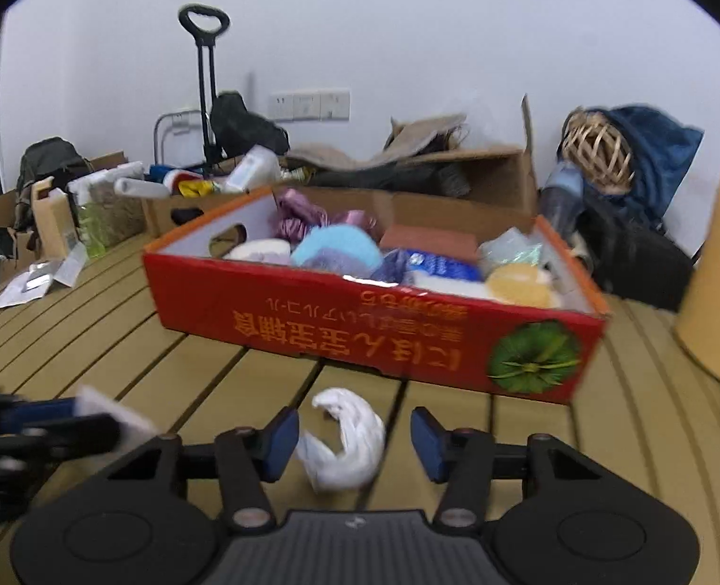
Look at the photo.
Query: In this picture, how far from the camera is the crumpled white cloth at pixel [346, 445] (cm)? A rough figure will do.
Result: 16 centimetres
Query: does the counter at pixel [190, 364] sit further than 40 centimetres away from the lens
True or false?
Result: false
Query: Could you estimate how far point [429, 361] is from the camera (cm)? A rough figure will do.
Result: 21 centimetres
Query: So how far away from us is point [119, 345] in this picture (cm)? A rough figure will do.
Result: 25 centimetres
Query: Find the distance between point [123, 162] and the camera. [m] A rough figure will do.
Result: 1.16 metres
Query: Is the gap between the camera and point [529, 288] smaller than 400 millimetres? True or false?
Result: true
